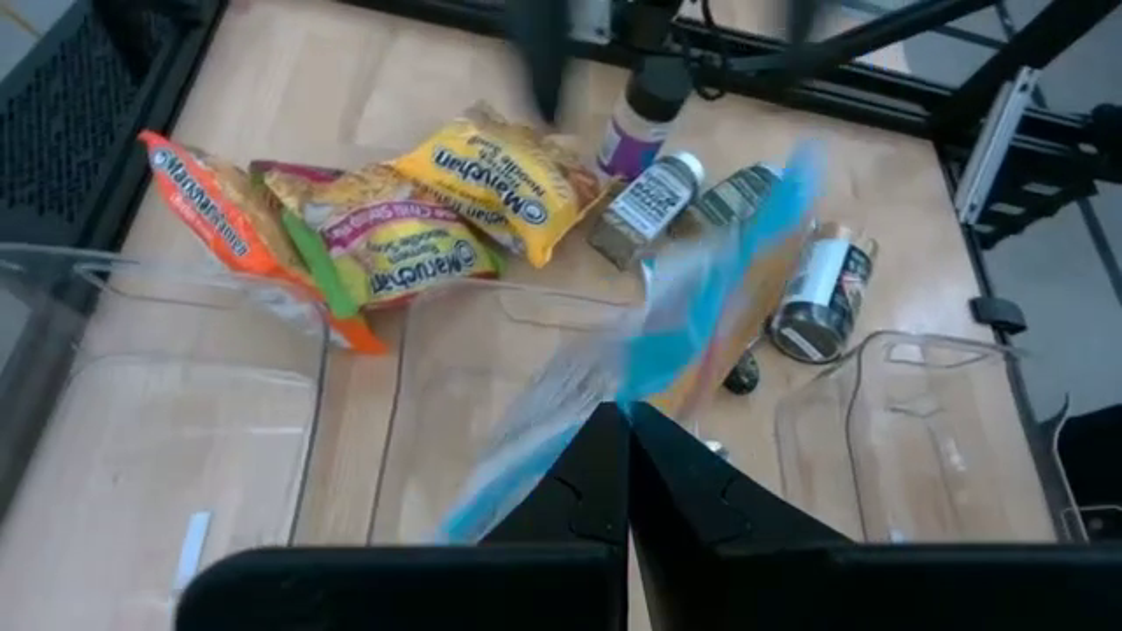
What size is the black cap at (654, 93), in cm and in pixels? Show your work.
Real size ≈ 5.2 cm
Opposite edges: (641, 114), (678, 56)
Apparent size = √((678 − 641)² + (114 − 56)²) = 69 px
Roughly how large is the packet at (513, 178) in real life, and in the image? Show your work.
Real size ≈ 11.7 cm
Opposite edges: (442, 128), (575, 223)
Apparent size = √((575 − 442)² + (223 − 128)²) = 163 px
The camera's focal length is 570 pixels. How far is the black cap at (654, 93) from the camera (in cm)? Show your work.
Depth = focal length × real size ÷ apparent size = 570 × 5.2 ÷ 69 = 43.0 cm
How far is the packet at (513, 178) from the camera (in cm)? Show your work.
Depth = focal length × real size ÷ apparent size = 570 × 11.7 ÷ 163 = 40.9 cm
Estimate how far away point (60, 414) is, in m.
0.321
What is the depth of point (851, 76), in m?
0.614
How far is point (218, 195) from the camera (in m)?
0.304
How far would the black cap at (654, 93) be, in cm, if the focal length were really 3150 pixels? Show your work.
Depth = focal length × real size ÷ apparent size = 3150 × 5.2 ÷ 69 = 237.4 cm
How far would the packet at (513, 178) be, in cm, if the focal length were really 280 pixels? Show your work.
Depth = focal length × real size ÷ apparent size = 280 × 11.7 ÷ 163 = 20.1 cm
